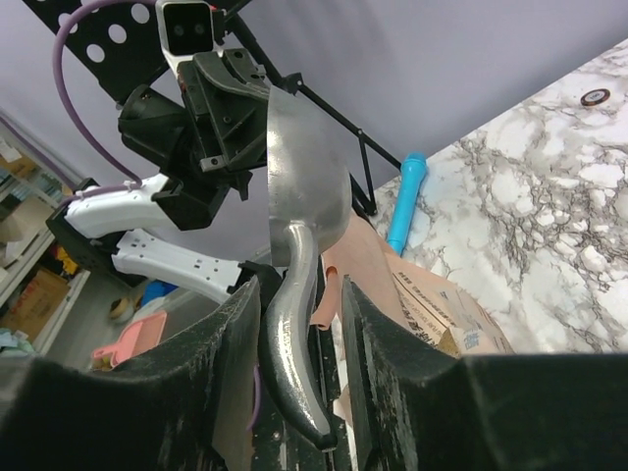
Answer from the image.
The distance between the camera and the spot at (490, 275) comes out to 53.1 centimeters.
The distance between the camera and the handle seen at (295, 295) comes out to 13.6 centimeters.
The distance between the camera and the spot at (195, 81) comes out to 32.0 centimeters.
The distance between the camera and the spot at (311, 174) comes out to 17.6 centimeters.
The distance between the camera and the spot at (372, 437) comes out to 6.9 centimeters.
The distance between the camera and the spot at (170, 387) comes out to 5.7 centimeters.
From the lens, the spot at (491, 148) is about 70.1 centimeters away.
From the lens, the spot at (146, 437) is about 5.6 centimeters away.
